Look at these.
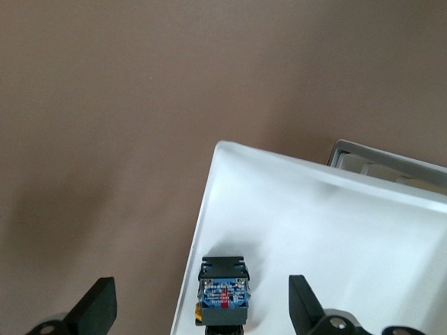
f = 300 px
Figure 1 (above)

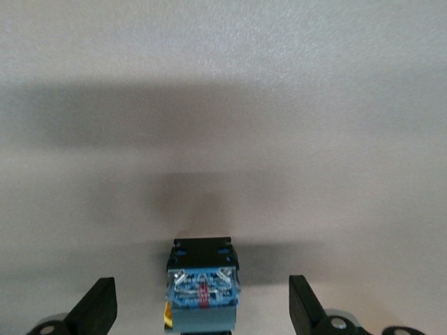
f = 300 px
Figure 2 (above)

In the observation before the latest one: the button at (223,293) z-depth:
20.8 centimeters
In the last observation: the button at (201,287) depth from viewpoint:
13.4 centimeters
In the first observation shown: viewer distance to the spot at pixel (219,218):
22.3 centimeters
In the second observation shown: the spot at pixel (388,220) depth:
16.2 centimeters
